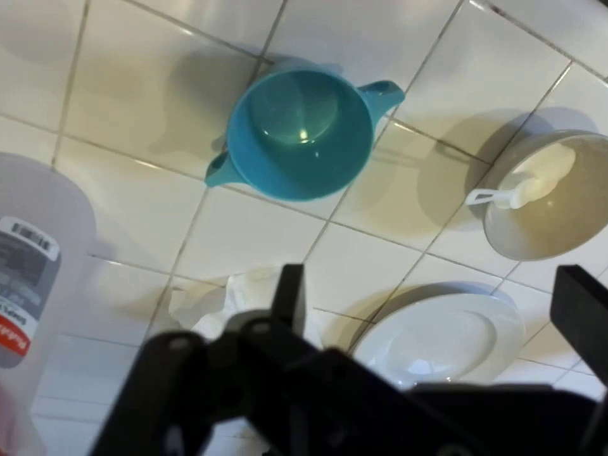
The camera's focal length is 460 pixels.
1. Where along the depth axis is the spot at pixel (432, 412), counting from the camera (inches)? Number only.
3.0
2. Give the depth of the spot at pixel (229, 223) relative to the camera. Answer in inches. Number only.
16.6
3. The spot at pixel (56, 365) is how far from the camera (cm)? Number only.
51.3
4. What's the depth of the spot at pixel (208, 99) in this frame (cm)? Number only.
34.9
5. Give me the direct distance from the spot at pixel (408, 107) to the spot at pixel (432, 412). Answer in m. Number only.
0.322
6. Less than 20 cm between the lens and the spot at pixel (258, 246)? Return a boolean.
false
